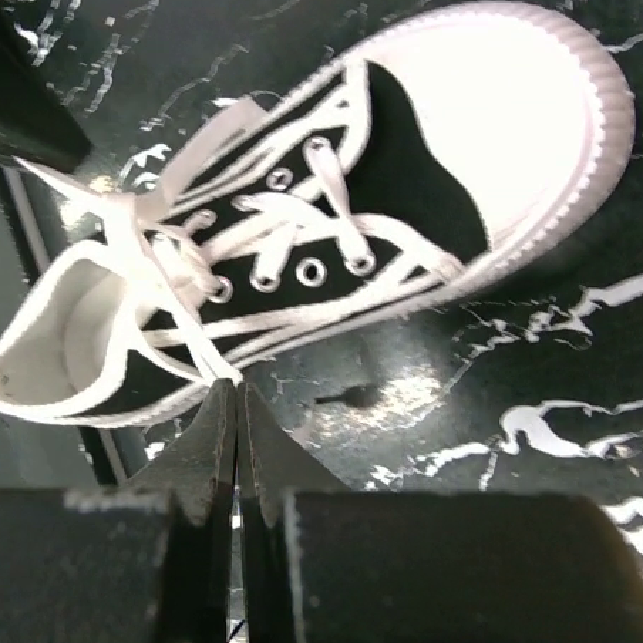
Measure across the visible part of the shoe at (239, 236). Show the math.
True span ≈ 21.7 cm
Endpoints: (14, 319), (630, 94)
Apparent span = √((630 − 14)² + (319 − 94)²) = 656 px
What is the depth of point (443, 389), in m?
0.21
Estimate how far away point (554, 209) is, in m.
0.15
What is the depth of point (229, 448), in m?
0.10
